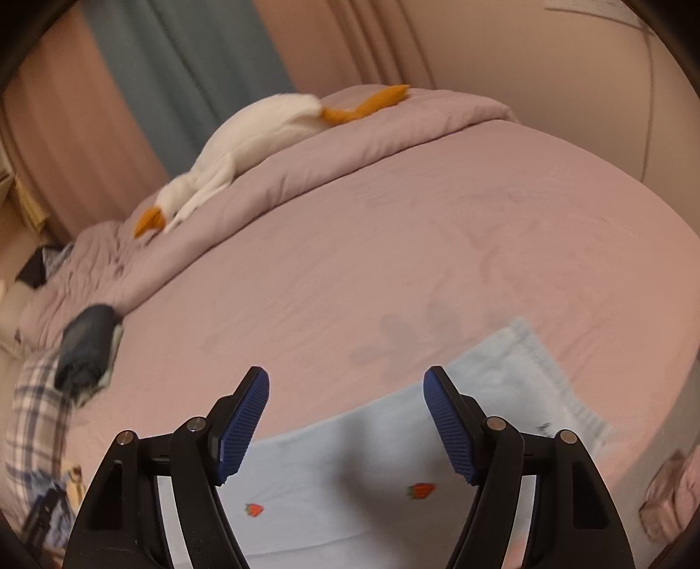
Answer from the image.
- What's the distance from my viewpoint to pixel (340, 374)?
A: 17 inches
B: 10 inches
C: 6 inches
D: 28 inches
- B: 10 inches
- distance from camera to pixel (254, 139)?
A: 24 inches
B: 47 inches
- A: 24 inches
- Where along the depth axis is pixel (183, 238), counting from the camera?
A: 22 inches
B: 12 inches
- A: 22 inches
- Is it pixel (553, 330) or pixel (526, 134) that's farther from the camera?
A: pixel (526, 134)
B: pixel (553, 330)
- A: pixel (526, 134)
